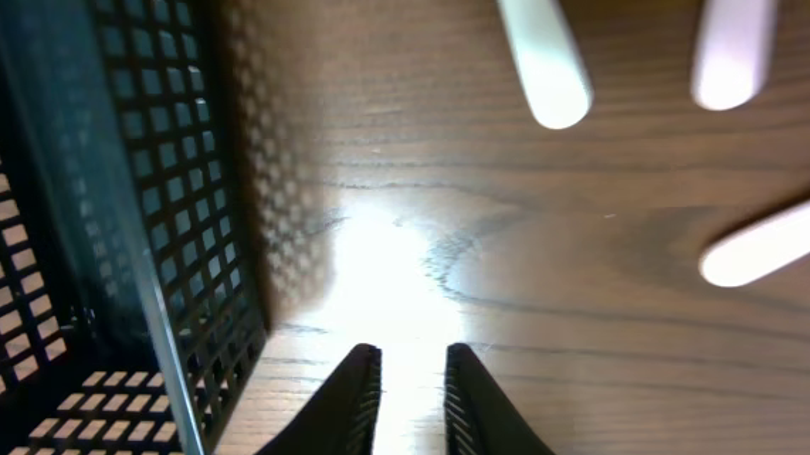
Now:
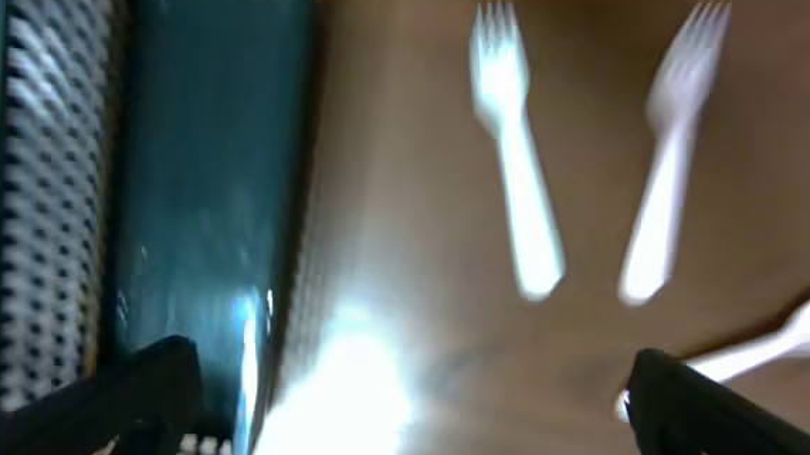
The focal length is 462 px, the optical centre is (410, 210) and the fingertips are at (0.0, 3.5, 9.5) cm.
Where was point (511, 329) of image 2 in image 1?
[537, 184]
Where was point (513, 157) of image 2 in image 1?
out of view
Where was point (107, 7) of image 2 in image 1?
out of view
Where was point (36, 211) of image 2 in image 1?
out of view
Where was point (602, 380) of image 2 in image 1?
[678, 234]
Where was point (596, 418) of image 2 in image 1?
[674, 291]
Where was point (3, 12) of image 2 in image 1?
out of view
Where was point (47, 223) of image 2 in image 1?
out of view
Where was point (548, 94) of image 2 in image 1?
out of view
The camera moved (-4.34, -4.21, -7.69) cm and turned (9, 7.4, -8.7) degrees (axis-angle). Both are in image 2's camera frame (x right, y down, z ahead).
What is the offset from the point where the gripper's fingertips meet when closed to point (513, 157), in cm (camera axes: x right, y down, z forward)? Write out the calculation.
In image 1: out of view, so can't triangulate
Depth ≈ 26.9 cm
Right of the camera = (x − centre x) × depth / focal length = (513 − 410) × 26.9 / 462 = 6.0 cm
Down from the camera = (y − centre y) × depth / focal length = (157 − 210) × 26.9 / 462 = -3.1 cm
Offset = (right, down, depth) − fingertips = (6.0, -3.1, 26.9) − (0.0, 3.5, 9.5) = (6.0, -6.6, 17.4) cm
Between the fingers? no
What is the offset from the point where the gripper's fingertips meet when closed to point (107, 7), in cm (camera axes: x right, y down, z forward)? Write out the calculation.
In image 1: out of view, so can't triangulate
Depth ≈ 23.6 cm
Right of the camera ≈ -15.7 cm
Down from the camera ≈ -10.5 cm
Offset = (right, down, depth) − fingertips = (-15.7, -10.5, 23.6) − (0.0, 3.5, 9.5) = (-15.7, -14.0, 14.1) cm
Between the fingers? no
